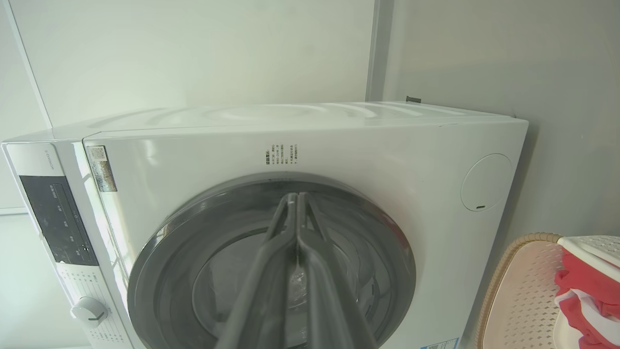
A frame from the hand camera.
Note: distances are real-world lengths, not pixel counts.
Input: How far does the spot at pixel (x=476, y=242) sit from the spot at pixel (x=528, y=308)? Round it.
Output: Best guess: 0.16 m.
Input: Taking depth into account, what's the distance between the spot at pixel (x=563, y=204) and the spot at pixel (x=320, y=49)? Round it.
Output: Close to 0.83 m.
Input: Now determine: the spot at pixel (x=320, y=49) or the spot at pixel (x=471, y=130), which is farther from the camera?
Output: The spot at pixel (x=320, y=49) is further away.
Input: In terms of distance to the camera, which is greater: the spot at pixel (x=528, y=308) or the spot at pixel (x=474, y=324)?
Output: The spot at pixel (x=474, y=324) is deeper.
Input: What depth would a depth sensor at the camera report for the spot at pixel (x=476, y=242)? Round it.
Output: Estimated at 0.52 m.
Input: is the spot at pixel (x=563, y=204) behind the spot at pixel (x=56, y=305) depth-wise
Output: no
